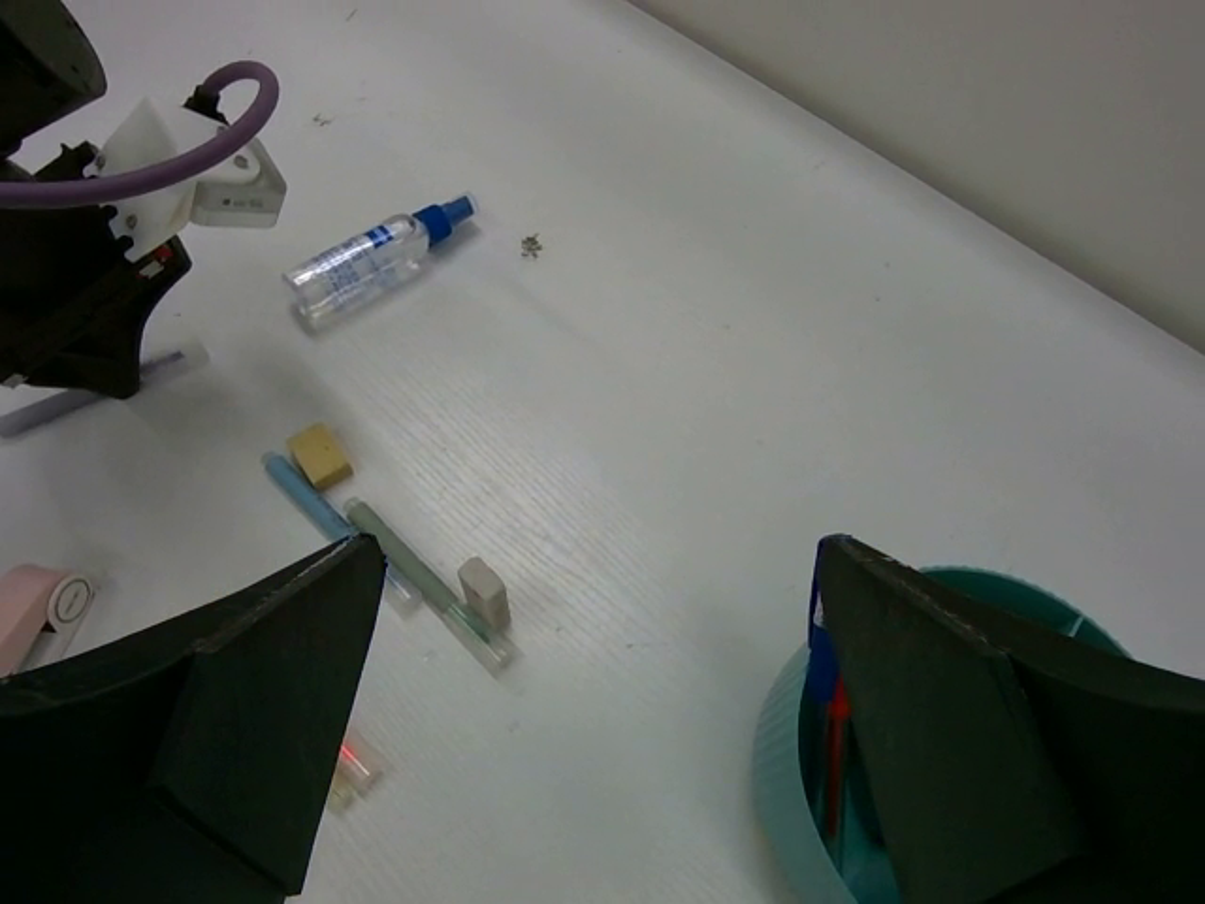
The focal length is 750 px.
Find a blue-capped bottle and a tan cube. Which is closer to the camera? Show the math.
Blue-capped bottle: at (368, 260), depth ≈ 44.8 cm
Tan cube: at (321, 454), depth ≈ 39.7 cm
Depths: 39.7 < 44.8
Closer to the camera: tan cube
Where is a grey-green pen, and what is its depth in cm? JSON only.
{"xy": [424, 584], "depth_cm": 36.9}
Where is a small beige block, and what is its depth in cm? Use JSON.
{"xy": [486, 590], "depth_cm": 32.4}
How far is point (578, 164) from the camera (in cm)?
53.5
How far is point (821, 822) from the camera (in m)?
0.284
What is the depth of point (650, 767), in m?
0.340
